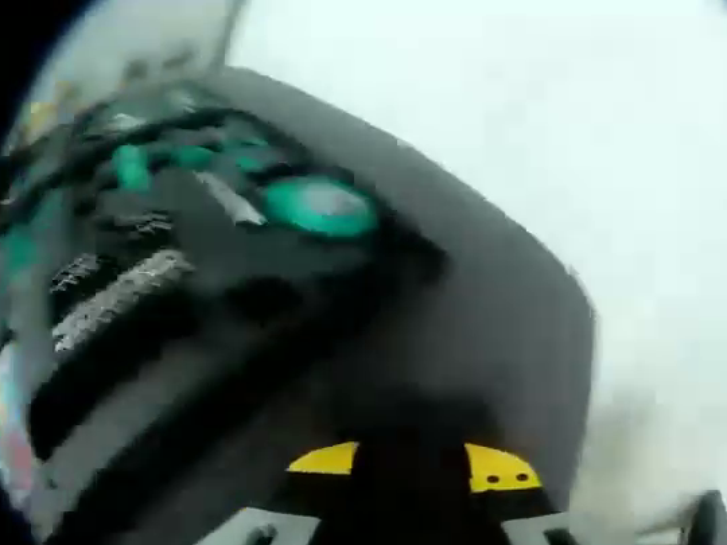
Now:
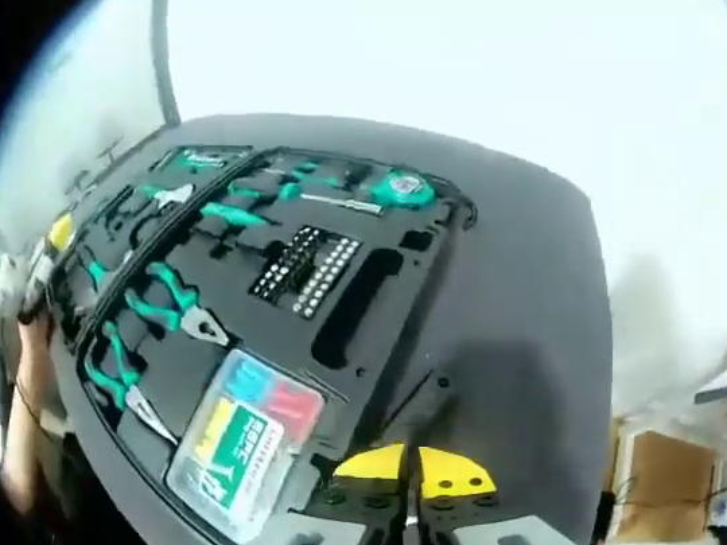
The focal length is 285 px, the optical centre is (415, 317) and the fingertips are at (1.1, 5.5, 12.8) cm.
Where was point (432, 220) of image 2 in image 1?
[319, 271]
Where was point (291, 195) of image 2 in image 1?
[191, 164]
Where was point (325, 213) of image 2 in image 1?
[191, 201]
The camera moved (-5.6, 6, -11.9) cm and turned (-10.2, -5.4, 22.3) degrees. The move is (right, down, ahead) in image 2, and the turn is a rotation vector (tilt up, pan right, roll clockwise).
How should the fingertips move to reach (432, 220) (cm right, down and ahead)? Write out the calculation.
Match in image 1: (319, 271)
Lens distortion: small
Corrected for the turn = (319, 271) rotated by (10.2, 5.4, -22.3) degrees = (325, 256)
Disparity in x = 325 − 432 = -107 px
Pixels from centre = 325 − 415 = -90 px
Depth = (focal length × move right − pixels from centre × move ahead) / disparity = (285 × (-5.6) − (-90) × (-11.9)) / (-107) = (-1596 − 1071) / (-107) = -2667 / (-107) = 24.9 cm
Right of the camera ≈ 1.6 cm
Down from the camera ≈ -8.9 cm
From the fingertips = (right, down, depth) − fingertips = (1.6, -8.9, 24.9) − (1.1, 5.5, 12.8) = (0.5, -14.4, 12.1) cm
Is that point where the fingertips would close? no
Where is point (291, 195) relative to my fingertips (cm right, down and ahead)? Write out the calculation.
Match in image 1: (191, 164)
Lens distortion: too large to triangulate
Depth by eye ≈ 25.4 cm
Right of the camera ≈ -12.7 cm
Down from the camera ≈ -12.5 cm
From the fingertips = (right, down, depth) − fingertips = (-12.7, -12.5, 25.4) − (1.1, 5.5, 12.8) = (-13.8, -18.0, 12.6) cm
Is that point where the fingertips would close? no
